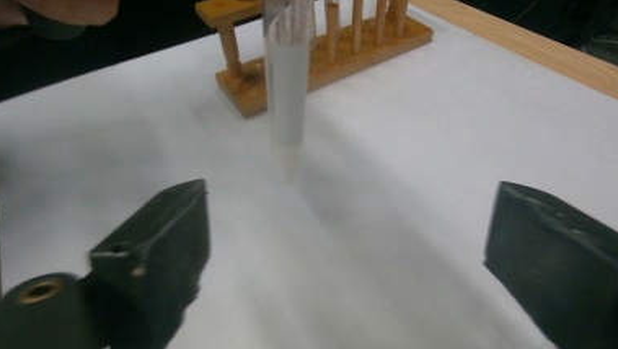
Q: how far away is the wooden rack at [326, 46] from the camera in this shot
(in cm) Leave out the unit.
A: 35.0
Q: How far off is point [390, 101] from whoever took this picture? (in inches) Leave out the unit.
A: 13.4
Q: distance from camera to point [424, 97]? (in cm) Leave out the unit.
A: 34.2
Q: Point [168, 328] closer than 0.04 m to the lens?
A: no
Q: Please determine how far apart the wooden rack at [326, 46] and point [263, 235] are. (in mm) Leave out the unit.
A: 204
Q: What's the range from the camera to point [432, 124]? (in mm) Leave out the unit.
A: 315
